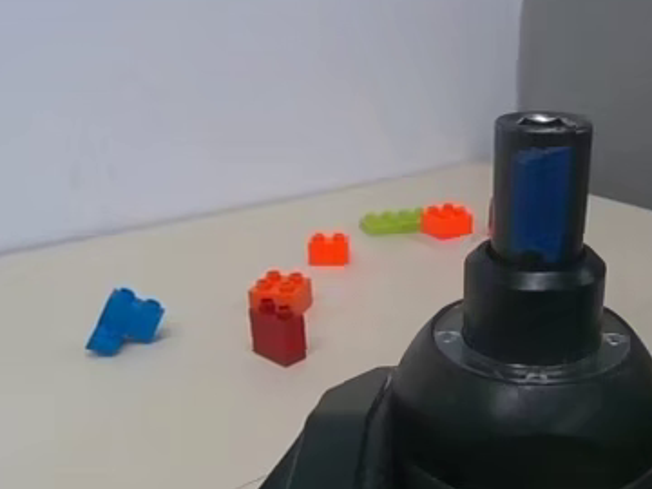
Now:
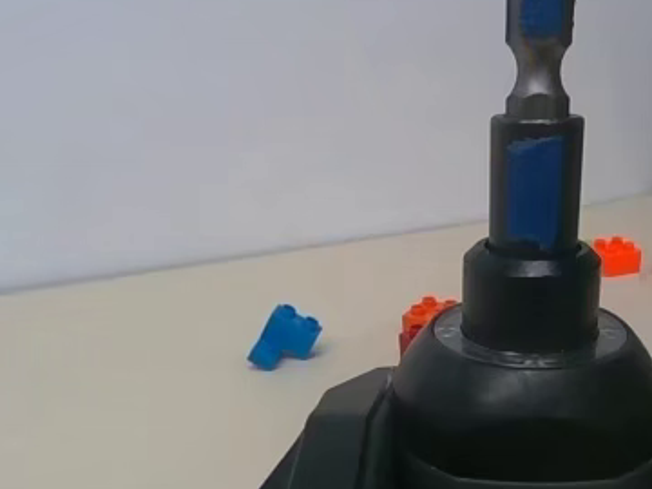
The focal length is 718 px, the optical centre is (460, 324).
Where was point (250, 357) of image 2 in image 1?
[89, 345]
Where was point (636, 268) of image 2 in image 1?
[469, 230]
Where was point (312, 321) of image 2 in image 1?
[153, 304]
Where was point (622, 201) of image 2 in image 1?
[450, 169]
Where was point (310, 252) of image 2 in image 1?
[137, 233]
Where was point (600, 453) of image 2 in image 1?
on the gripper
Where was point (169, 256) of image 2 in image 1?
out of view
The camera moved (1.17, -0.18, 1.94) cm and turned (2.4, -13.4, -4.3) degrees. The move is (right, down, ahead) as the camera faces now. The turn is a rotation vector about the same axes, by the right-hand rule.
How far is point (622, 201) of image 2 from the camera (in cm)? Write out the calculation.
Match in image 1: (450, 169)
Lens distortion: small
Corrected for the turn = (450, 169) rotated by (-2.4, 13.4, 4.3) degrees = (631, 203)
Disparity in x = 631 - 622 = 9 px, too small to triangulate
Estimated depth ≈ 80.8 cm
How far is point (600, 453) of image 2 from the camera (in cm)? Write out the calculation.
Match in image 1: it moves with the camera, so can't triangulate
Estimated depth ≈ 7.8 cm
